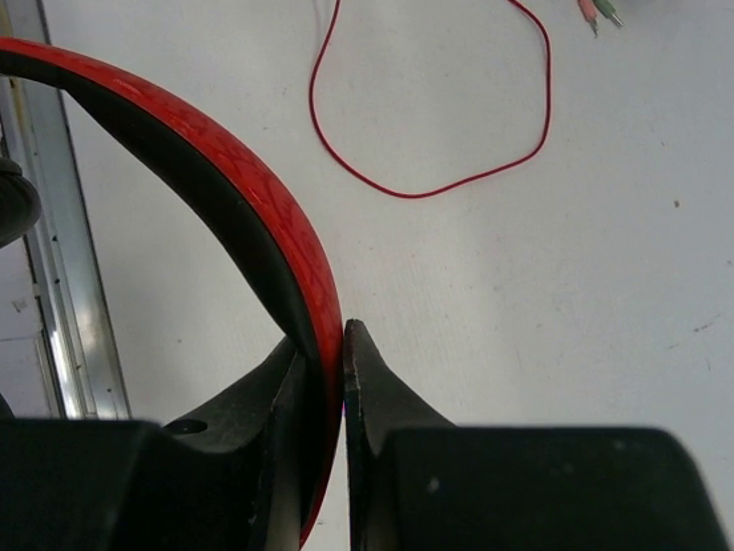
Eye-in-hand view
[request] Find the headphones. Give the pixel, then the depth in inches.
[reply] (x=193, y=168), 4 in
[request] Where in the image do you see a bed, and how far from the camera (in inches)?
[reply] no bed visible
